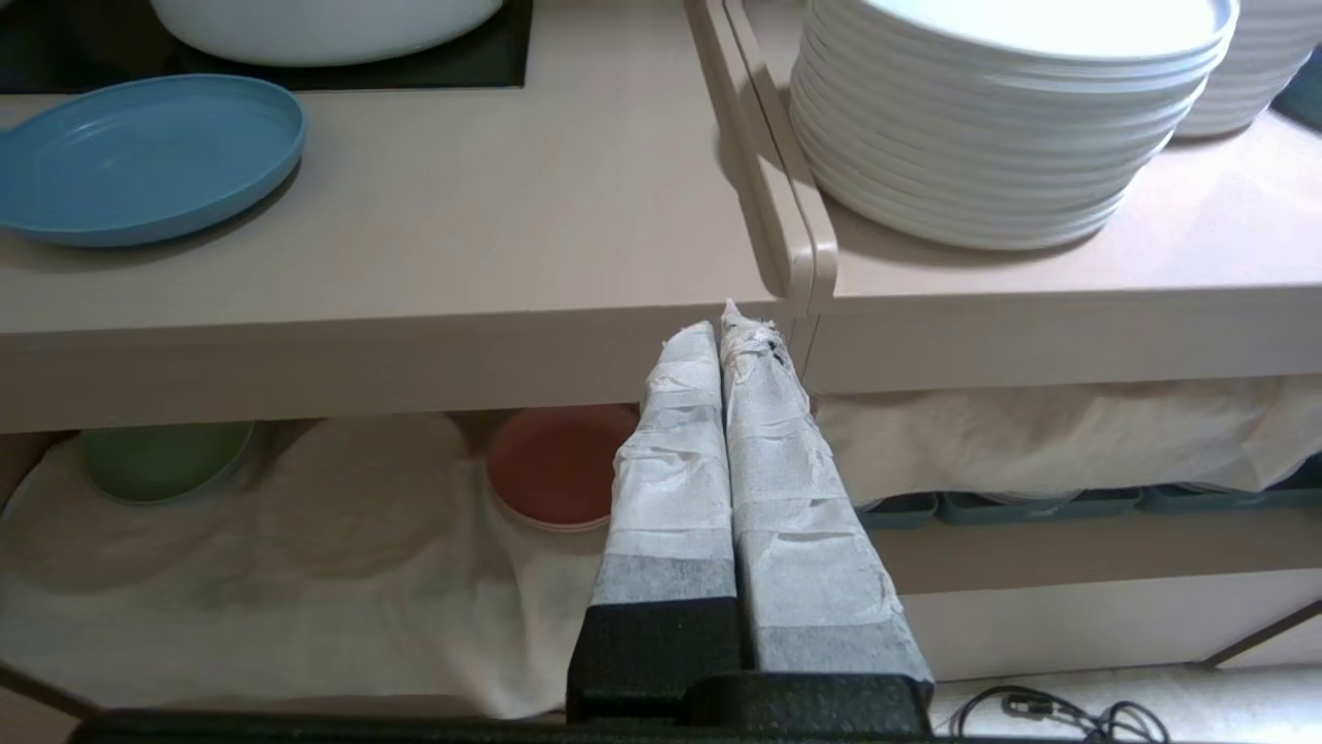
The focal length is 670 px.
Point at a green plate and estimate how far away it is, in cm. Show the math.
Position in the image: (166, 460)
Endpoints: (85, 467), (238, 459)
Size in the image = √((238 - 85)² + (467 - 459)²) = 153 px
Real size ≈ 17.3 cm
Depth = focal length × real size / size in the image = 670 × 17.3 / 153 = 75.8 cm
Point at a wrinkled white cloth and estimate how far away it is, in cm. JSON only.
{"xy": [258, 621], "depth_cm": 69.9}
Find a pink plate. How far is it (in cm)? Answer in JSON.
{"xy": [558, 465], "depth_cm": 77.7}
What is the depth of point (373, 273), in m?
0.39
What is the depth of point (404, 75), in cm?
53.2
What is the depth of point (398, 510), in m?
0.75
